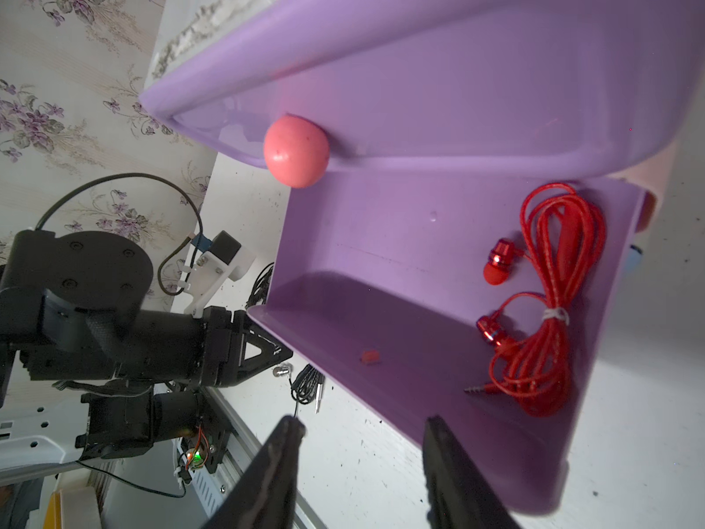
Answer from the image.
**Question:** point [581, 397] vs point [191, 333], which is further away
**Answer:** Point [191, 333]

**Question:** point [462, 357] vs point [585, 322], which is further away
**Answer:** Point [462, 357]

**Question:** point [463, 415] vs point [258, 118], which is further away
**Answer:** Point [463, 415]

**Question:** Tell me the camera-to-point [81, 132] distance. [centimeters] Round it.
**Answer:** 56 centimeters

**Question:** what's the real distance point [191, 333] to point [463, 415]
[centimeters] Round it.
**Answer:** 23 centimeters

